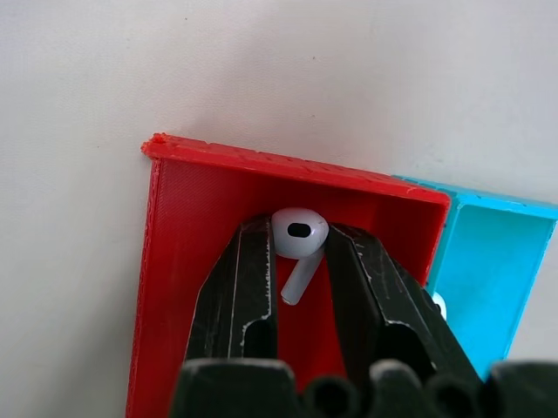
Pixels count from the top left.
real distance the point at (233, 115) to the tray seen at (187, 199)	1.1 inches
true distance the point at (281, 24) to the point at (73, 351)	4.5 inches
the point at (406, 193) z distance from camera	3.0 inches
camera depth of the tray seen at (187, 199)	3.9 inches
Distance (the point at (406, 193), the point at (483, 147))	2.6 inches
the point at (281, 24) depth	3.8 inches
